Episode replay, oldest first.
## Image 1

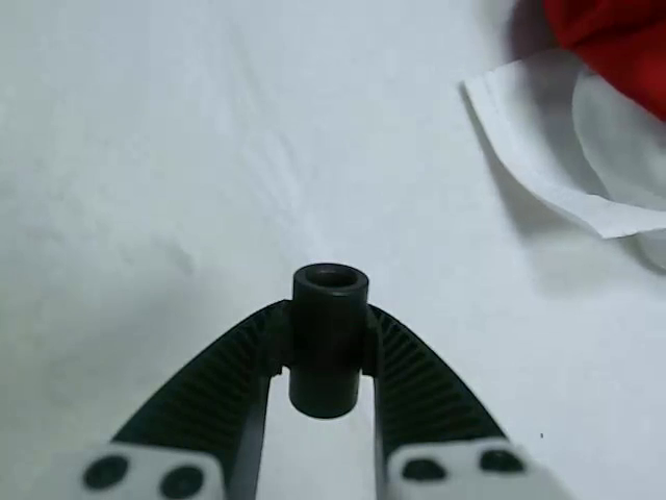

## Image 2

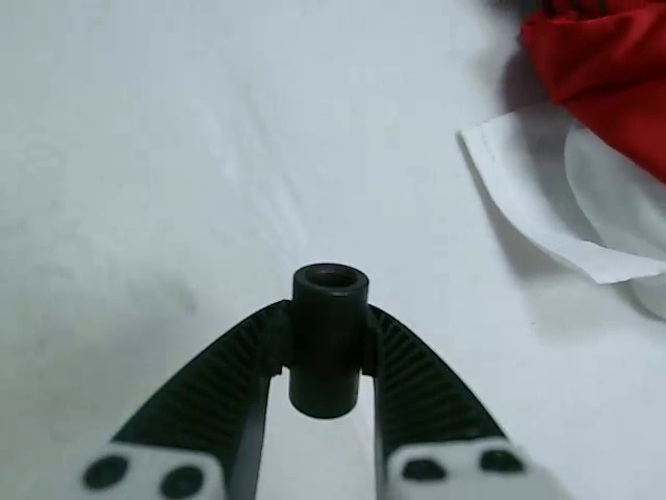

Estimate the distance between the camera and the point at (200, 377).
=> 0.102 m.
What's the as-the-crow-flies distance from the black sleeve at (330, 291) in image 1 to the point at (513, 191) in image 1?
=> 0.155 m.
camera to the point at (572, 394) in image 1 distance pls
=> 0.231 m.
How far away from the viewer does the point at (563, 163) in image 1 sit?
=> 0.242 m.
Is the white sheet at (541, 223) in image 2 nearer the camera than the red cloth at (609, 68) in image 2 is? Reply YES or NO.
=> NO.
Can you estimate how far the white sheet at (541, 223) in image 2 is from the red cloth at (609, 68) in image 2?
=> 0.079 m.
